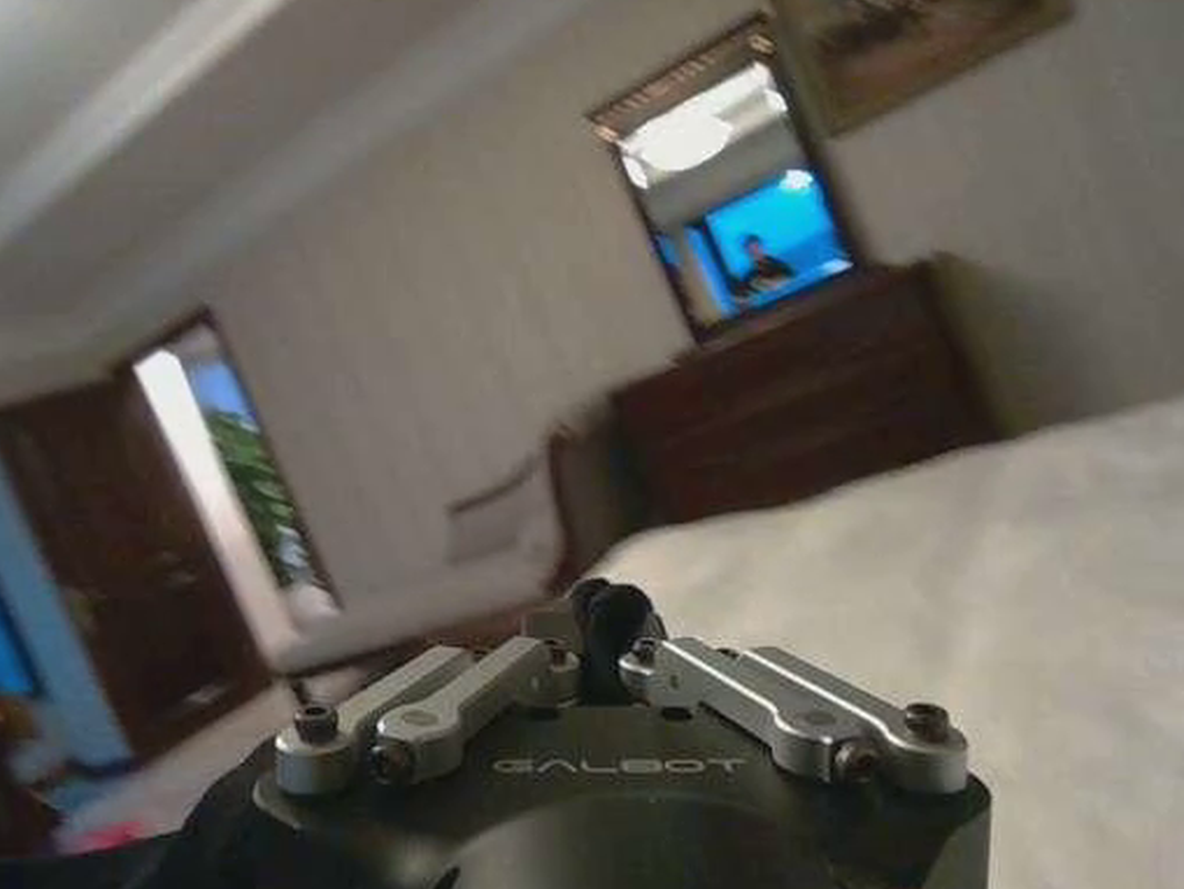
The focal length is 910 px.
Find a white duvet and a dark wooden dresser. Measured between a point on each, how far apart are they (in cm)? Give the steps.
White duvet: at (1082, 587), depth ≈ 76.2 cm
Dark wooden dresser: at (845, 387), depth ≈ 284.6 cm
Gap in the image plane ≈ 54.6 cm
Depth gap = 284.6 − 76.2 = 208.4 cm
Total distance = √(gap in the image plane² + depth gap²) = √(54.6² + 208.4²) = 215.4 cm
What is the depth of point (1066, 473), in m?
1.099
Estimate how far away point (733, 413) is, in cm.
303.0
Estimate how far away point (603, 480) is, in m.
3.284
